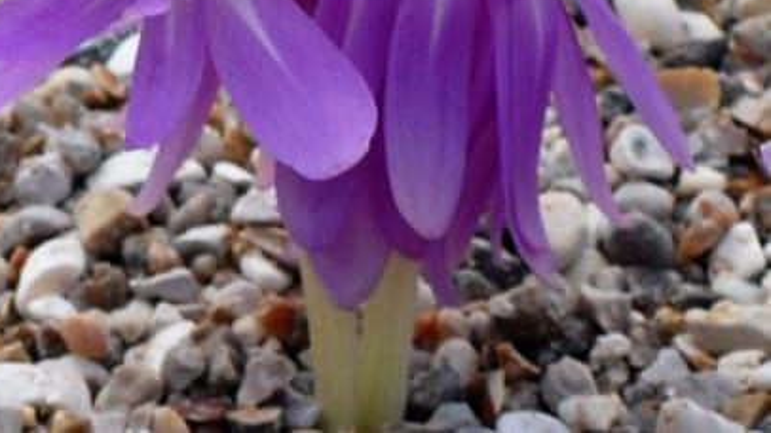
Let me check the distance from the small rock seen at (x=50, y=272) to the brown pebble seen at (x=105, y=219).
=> 17 mm
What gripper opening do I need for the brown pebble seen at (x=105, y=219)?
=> 12 mm
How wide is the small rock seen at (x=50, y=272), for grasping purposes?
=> 10 mm
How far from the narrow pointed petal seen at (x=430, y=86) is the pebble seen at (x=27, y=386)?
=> 114 mm
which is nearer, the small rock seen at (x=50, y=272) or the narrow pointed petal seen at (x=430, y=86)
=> The narrow pointed petal
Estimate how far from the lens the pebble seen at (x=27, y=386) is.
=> 673 mm
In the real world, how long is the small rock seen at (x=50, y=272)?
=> 16 mm
